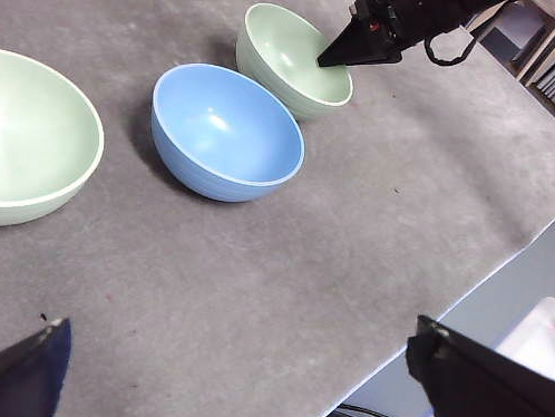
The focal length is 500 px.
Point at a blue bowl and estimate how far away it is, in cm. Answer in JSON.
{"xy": [226, 132], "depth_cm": 48.3}
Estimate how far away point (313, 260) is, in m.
0.449
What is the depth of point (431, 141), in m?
0.663
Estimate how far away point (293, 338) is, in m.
0.391
